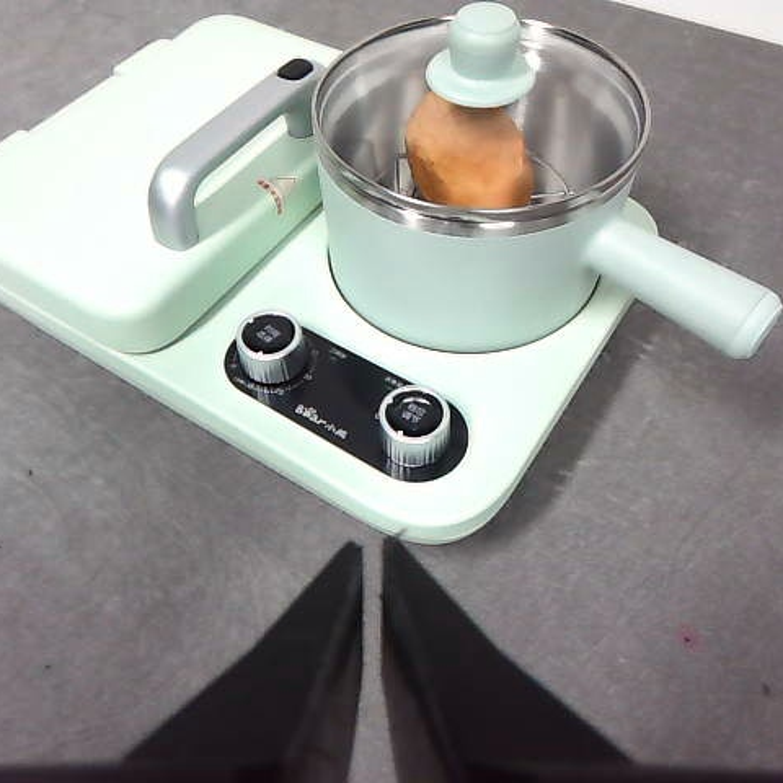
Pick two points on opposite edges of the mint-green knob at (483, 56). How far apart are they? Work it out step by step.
True span ≈ 4.2 cm
Edge pixels: (448, 38), (533, 83)
Apparent span = √((533 − 448)² + (83 − 38)²) = 96 px
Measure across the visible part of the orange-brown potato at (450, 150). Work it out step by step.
True span ≈ 6.1 cm
Edge pixels: (407, 141), (531, 169)
Apparent span = √((531 − 407)² + (169 − 141)²) = 127 px
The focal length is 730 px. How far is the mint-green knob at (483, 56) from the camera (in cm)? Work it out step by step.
Distance from the camera = focal length × true span ÷ apparent span = 730 × 4.2 ÷ 96 = 31.9 cm
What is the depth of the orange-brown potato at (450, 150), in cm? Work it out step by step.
Distance from the camera = focal length × true span ÷ apparent span = 730 × 6.1 ÷ 127 = 35.1 cm
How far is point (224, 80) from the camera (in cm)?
47.0
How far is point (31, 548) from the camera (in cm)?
38.2
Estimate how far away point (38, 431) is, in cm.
42.5
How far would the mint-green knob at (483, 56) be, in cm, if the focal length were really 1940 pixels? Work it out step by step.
Distance from the camera = focal length × true span ÷ apparent span = 1940 × 4.2 ÷ 96 = 84.9 cm
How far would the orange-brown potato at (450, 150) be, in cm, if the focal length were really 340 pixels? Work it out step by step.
Distance from the camera = focal length × true span ÷ apparent span = 340 × 6.1 ÷ 127 = 16.3 cm
